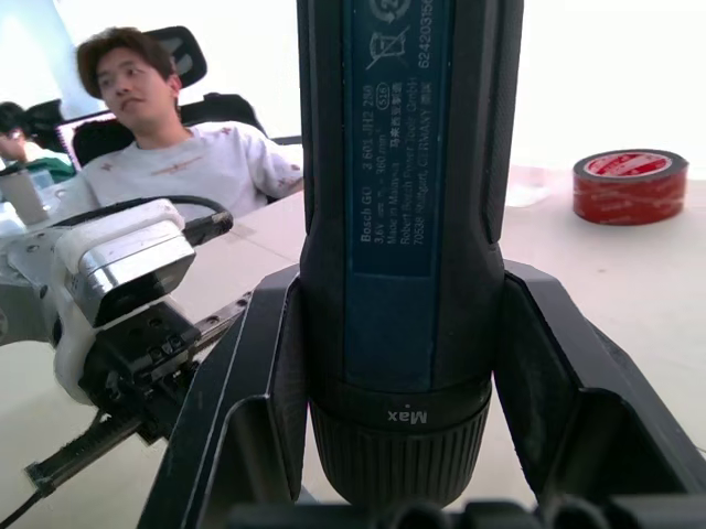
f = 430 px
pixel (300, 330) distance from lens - 3.2 inches
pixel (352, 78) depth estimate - 2.5 inches
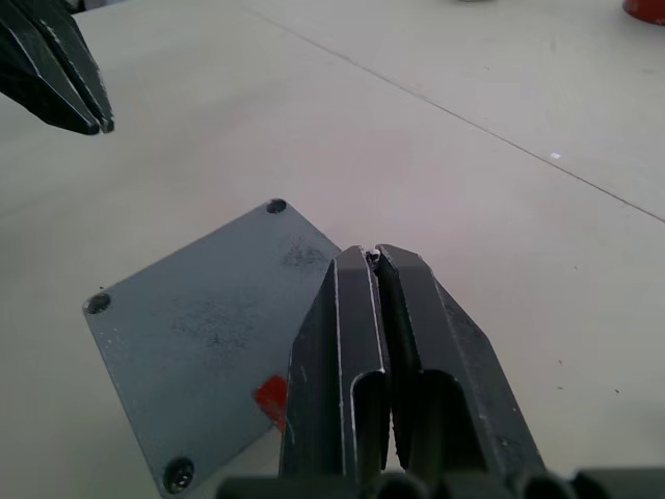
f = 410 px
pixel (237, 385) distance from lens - 4.1 inches
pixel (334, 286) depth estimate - 3.0 inches
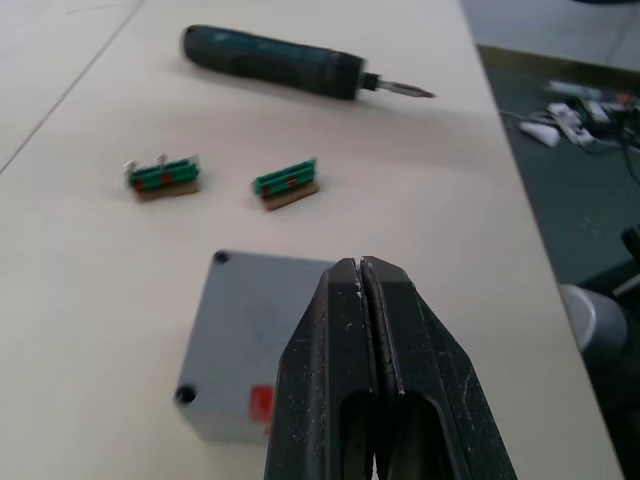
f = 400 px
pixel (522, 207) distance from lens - 10.3 inches
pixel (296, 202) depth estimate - 9.8 inches
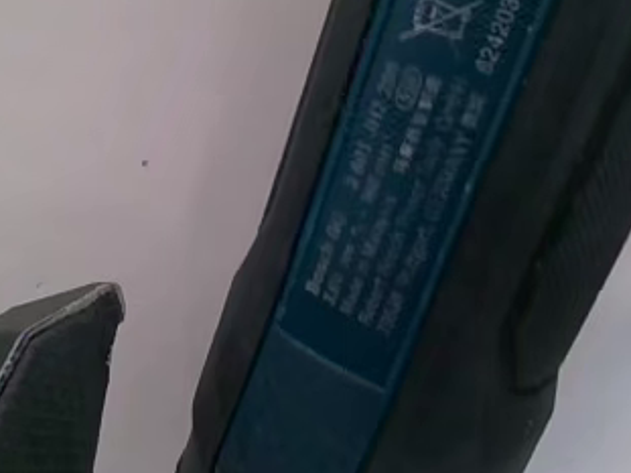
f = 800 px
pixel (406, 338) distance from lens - 3.1 inches
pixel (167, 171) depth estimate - 4.4 inches
